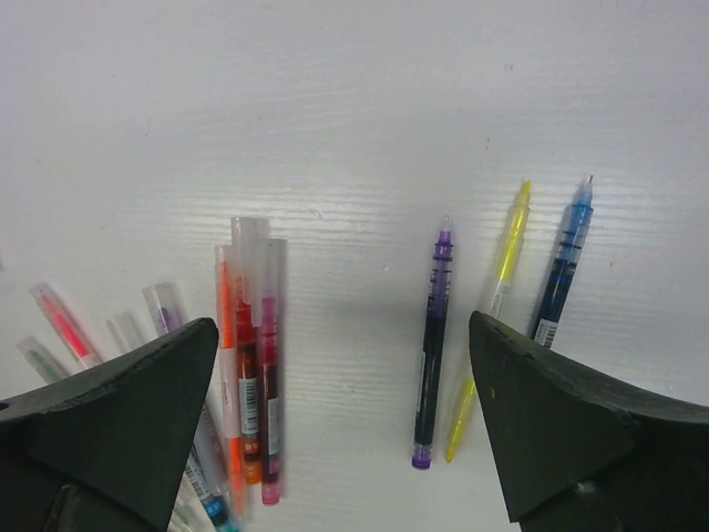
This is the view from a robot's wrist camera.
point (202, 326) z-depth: 138 millimetres
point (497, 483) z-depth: 212 millimetres
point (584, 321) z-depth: 199 millimetres
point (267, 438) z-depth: 229 millimetres
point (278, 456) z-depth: 233 millimetres
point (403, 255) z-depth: 214 millimetres
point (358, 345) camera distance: 221 millimetres
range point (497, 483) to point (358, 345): 96 millimetres
